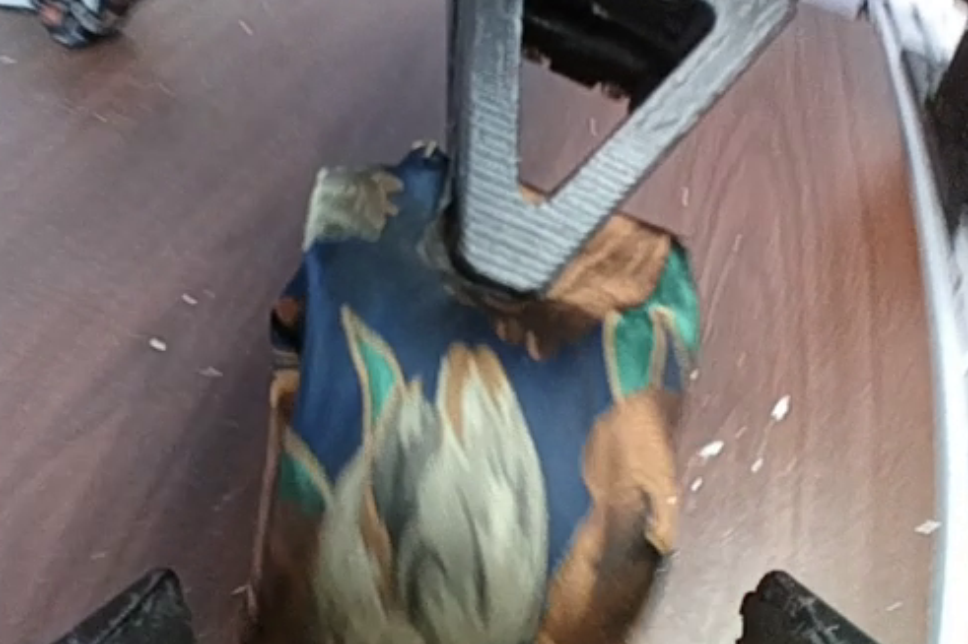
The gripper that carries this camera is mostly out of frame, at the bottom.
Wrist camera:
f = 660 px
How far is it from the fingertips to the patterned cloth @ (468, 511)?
That's about 33 millimetres.
